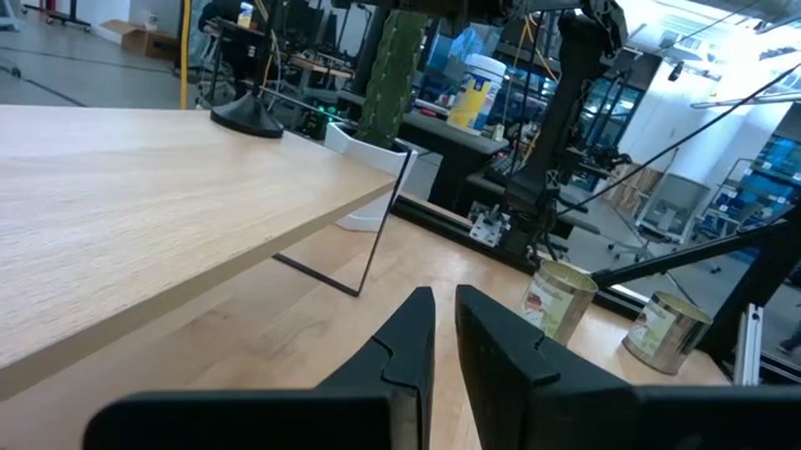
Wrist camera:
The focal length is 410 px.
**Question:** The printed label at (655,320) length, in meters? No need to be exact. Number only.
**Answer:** 0.06

